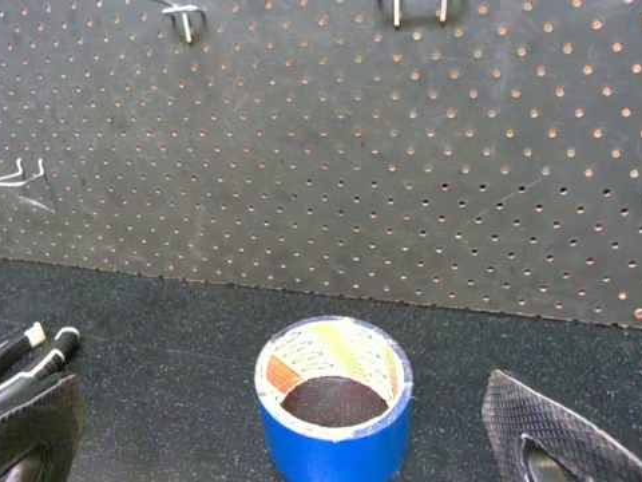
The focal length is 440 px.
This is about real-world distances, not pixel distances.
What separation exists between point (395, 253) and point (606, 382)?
16.4 cm

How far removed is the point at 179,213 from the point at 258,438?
0.217 meters

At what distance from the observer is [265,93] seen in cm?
33.6

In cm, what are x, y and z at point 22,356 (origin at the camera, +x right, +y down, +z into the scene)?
(-24.3, 9.4, 33.4)

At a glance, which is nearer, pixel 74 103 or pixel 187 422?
pixel 187 422

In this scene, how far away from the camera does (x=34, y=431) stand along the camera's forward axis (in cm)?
7.4

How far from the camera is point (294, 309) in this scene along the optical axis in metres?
0.380

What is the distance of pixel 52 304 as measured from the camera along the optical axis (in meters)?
0.395

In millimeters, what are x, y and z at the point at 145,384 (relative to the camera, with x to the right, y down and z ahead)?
(-129, 105, 308)

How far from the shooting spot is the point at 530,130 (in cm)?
30.6

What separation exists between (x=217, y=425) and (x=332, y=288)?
0.517 ft

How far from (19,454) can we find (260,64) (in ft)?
1.011

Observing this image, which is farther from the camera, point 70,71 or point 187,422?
point 70,71

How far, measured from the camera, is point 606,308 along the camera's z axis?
0.343 m

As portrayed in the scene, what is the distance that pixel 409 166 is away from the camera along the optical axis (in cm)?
33.4

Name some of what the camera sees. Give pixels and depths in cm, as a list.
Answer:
- tape roll (333,394): 29.7 cm

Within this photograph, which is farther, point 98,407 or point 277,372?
point 98,407

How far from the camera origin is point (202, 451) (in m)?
0.261
